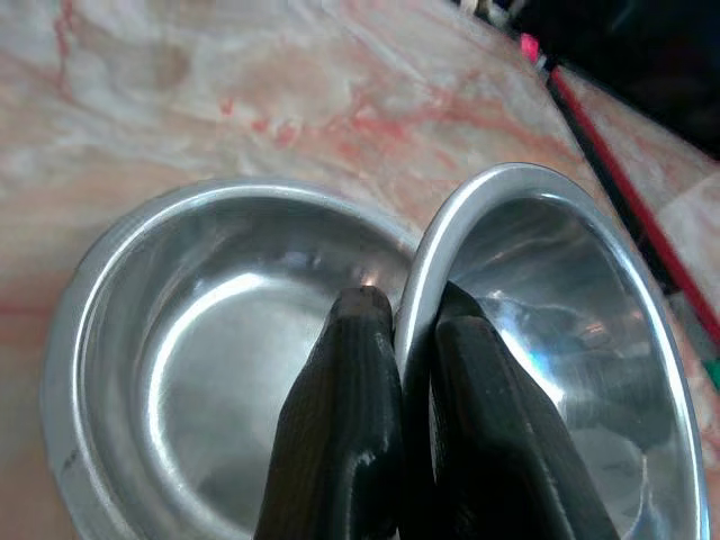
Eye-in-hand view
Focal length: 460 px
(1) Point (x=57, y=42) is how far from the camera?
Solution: 258 millimetres
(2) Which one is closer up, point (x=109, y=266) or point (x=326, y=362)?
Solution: point (x=326, y=362)
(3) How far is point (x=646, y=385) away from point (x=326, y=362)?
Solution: 124 millimetres
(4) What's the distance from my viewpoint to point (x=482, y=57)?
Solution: 625 millimetres
